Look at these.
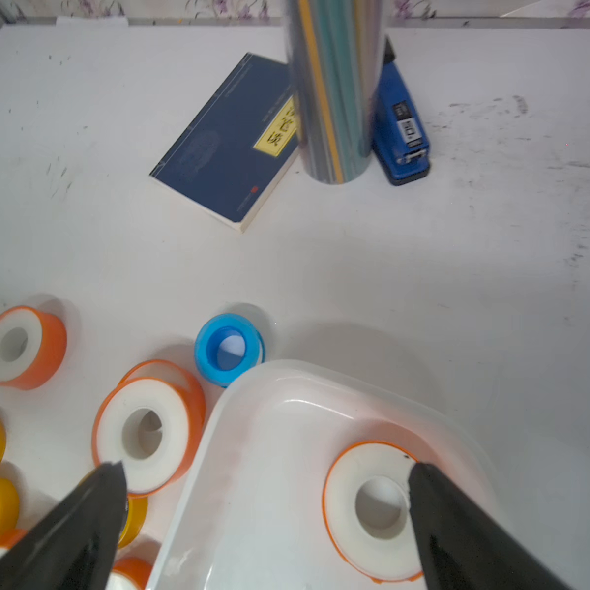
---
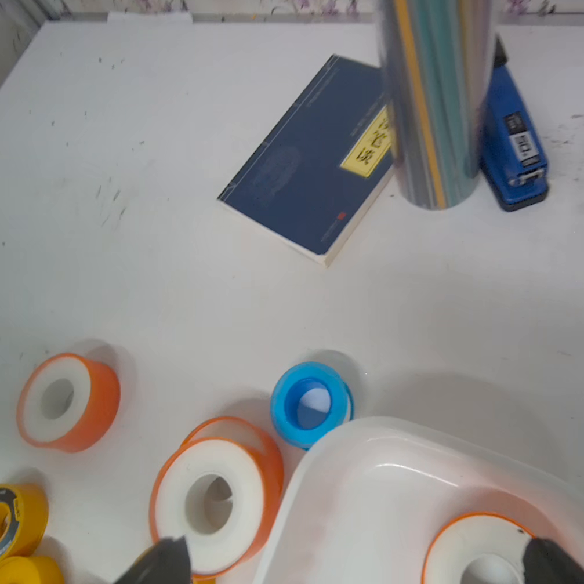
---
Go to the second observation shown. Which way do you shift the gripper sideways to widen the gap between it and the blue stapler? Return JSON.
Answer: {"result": "left"}
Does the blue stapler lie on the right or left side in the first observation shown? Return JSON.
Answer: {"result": "right"}
